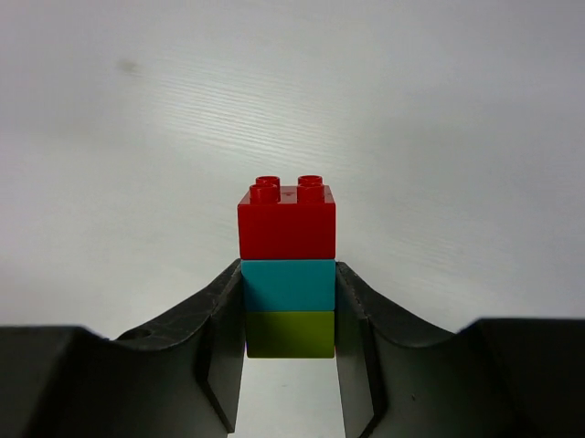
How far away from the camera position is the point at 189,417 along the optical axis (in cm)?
6.9

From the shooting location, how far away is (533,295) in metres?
0.225

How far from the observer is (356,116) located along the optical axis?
0.244 m

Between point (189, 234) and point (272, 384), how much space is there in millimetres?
121

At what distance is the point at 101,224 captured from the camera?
0.270 meters

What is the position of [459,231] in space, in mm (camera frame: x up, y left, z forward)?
(-9, -110, 233)

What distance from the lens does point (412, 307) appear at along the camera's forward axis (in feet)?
0.775

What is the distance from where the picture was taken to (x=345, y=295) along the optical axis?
105mm

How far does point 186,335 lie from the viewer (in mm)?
73

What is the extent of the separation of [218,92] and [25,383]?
25.1cm

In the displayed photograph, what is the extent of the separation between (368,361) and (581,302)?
8.82 inches

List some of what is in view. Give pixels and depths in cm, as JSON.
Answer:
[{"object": "worktop", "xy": [137, 137], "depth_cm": 26.7}]

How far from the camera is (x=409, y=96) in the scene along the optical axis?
0.239m

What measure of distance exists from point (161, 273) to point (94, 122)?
0.126m

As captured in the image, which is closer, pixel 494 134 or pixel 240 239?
pixel 240 239

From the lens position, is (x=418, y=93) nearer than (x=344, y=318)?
No

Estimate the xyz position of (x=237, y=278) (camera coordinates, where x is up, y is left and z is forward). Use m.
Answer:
(-0.021, 0.018, 0.122)

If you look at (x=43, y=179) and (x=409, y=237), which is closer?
(x=409, y=237)
